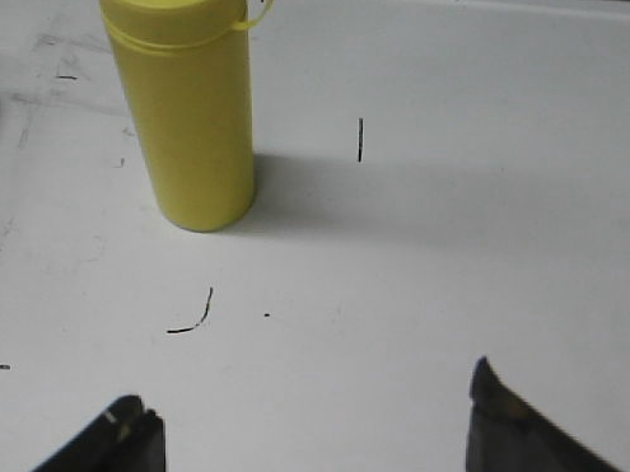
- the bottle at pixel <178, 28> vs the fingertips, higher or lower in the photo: higher
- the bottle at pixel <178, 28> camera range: 0.250 m
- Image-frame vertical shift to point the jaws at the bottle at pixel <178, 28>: up
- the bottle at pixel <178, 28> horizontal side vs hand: left
